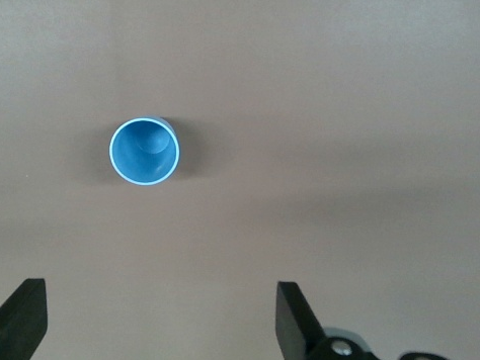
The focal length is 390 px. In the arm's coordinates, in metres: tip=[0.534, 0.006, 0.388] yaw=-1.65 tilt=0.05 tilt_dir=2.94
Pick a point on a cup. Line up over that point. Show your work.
Cup: at (144, 146)
Spot straight below the gripper: (182, 142)
Error right in the image: about -0.054 m
Error up in the image: about -0.004 m
Image right, in the arm's axes = (cos(yaw), sin(yaw)) = (cos(-1.65), sin(-1.65)) = (-0.079, -0.997)
Image up, in the arm's axes = (-sin(yaw), cos(yaw)) = (0.997, -0.079)
Move = error right * image right + error up * image up = -0.054 * (-0.079, -0.997) + (-0.004) * (0.997, -0.079) = (0.000, 0.054) m
New position = tip + move = (0.534, 0.006) + (0.000, 0.054) = (0.534, 0.060) m
Distance to move = sqrt(0.000^2 + 0.054^2) = 0.054 m
Already lined up (within 0.02 m)? 0.054 >= 0.02, so no
